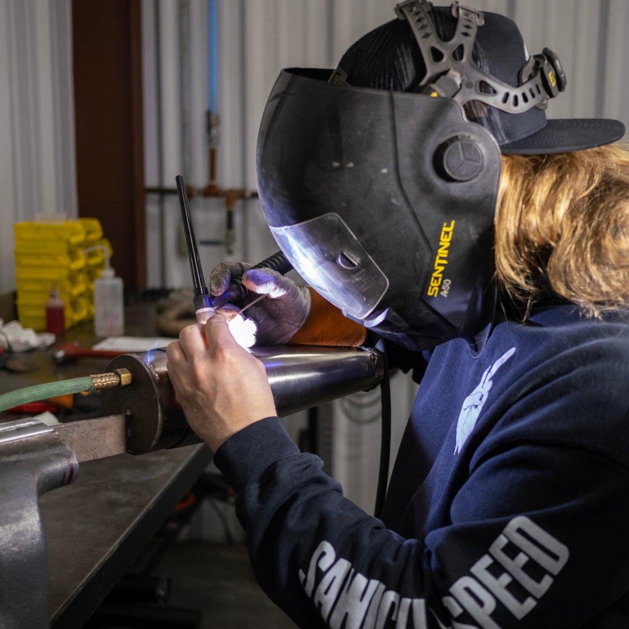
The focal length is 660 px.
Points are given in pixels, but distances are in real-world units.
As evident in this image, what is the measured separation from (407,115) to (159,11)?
2403mm

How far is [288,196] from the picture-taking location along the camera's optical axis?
2.39 feet

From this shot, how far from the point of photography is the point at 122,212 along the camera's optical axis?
9.77 feet

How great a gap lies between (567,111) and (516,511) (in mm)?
2405

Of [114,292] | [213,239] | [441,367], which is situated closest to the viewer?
[441,367]

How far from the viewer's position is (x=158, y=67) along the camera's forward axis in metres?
2.80

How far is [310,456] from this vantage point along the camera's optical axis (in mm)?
752

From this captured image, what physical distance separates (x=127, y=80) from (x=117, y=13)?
0.27 metres

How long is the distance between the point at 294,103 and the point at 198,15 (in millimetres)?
2278

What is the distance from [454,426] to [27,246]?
1858mm

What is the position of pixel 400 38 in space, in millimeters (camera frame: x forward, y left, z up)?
(725, -94, 302)

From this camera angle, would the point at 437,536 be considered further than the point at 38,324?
No

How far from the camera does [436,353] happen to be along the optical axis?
42.1 inches

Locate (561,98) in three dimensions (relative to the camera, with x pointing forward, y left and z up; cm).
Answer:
(263, -98, 86)

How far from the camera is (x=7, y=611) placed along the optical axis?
622 millimetres

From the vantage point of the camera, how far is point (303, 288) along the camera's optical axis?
3.85 feet

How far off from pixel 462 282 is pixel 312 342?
428 mm

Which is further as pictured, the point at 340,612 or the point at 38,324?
the point at 38,324

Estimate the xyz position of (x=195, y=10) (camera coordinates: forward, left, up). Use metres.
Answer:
(2.71, 0.48, 1.24)

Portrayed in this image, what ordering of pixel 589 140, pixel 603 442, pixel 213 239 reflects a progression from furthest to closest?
pixel 213 239, pixel 589 140, pixel 603 442

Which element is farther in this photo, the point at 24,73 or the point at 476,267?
the point at 24,73

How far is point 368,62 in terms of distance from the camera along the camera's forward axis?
0.74 metres

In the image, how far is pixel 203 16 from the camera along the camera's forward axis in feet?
8.89
